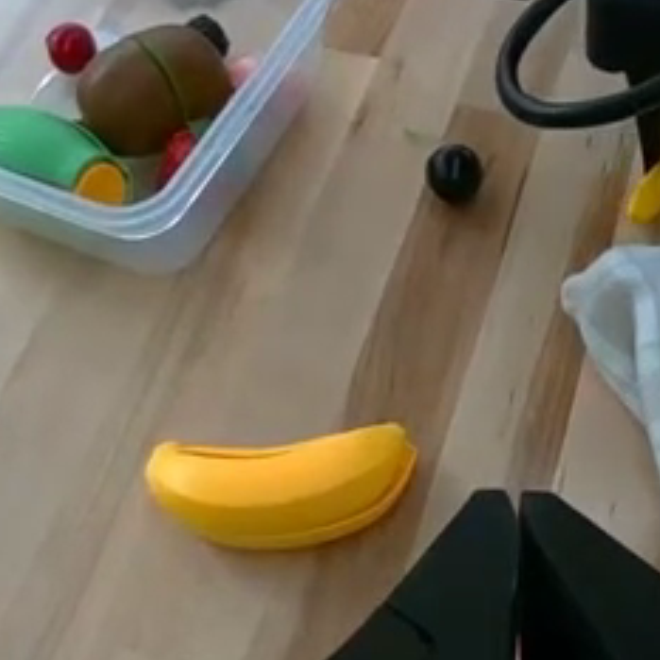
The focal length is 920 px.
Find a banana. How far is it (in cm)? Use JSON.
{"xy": [290, 497], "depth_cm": 31.5}
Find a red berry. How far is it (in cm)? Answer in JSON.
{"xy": [63, 32], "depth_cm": 43.3}
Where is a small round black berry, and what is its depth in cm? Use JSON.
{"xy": [454, 168], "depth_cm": 39.7}
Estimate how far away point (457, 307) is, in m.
0.385
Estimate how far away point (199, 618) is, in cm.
32.6
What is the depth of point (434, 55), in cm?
45.2
